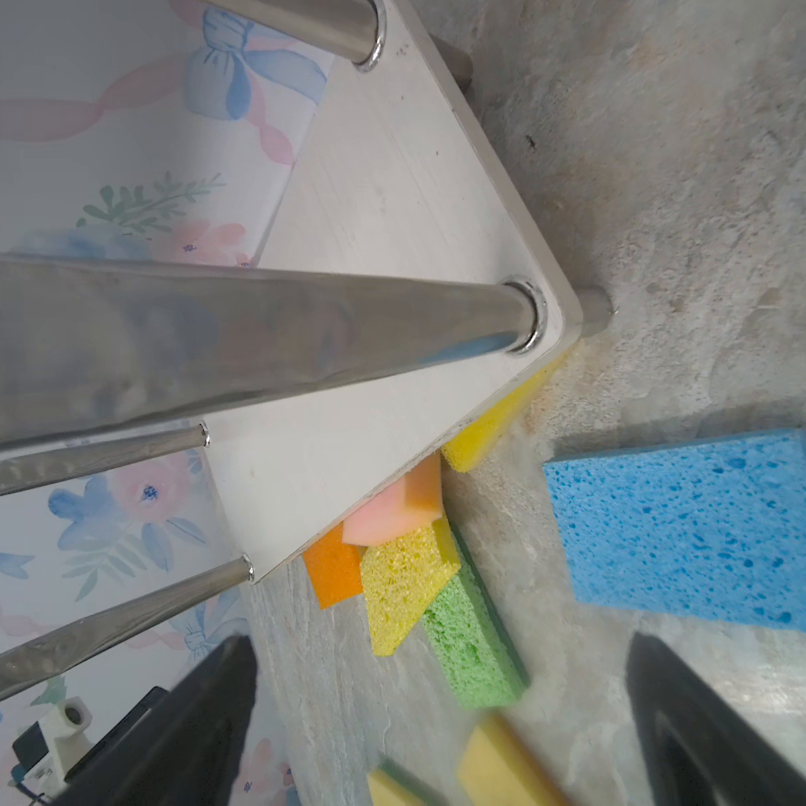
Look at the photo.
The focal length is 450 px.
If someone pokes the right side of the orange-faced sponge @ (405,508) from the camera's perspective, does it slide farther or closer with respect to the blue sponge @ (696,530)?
farther
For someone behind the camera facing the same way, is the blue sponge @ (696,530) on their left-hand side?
no
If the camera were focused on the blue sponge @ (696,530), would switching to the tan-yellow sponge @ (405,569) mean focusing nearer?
no
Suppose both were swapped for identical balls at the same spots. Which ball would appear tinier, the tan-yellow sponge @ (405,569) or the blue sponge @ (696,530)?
the tan-yellow sponge
